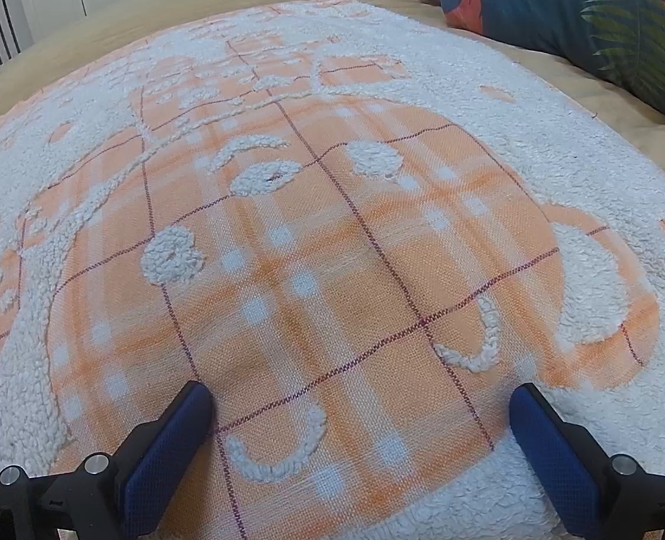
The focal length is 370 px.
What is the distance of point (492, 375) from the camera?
9.2 cm

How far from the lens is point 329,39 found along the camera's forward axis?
24.9 cm

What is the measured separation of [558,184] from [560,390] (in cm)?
9.6

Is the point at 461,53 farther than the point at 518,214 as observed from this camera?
Yes

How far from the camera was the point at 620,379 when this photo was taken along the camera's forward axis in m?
0.085

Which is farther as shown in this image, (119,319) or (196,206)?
(196,206)

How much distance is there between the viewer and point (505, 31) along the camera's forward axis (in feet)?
0.899

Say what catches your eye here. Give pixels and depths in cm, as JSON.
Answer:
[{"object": "towel", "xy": [660, 206], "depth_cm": 13.1}]

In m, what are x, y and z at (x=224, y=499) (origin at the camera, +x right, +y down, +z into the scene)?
(-0.028, 0.057, 0.076)

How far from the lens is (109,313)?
0.109 m

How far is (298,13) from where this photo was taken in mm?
326

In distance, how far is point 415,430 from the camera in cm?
8.5

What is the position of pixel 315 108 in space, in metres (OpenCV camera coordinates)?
(-0.010, -0.083, 0.175)

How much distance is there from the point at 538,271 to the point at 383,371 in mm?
65

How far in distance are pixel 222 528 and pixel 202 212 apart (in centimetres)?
10.9

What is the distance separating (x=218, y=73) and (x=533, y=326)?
0.783 ft

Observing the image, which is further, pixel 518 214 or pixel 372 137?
pixel 372 137

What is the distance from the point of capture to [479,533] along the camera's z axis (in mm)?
66
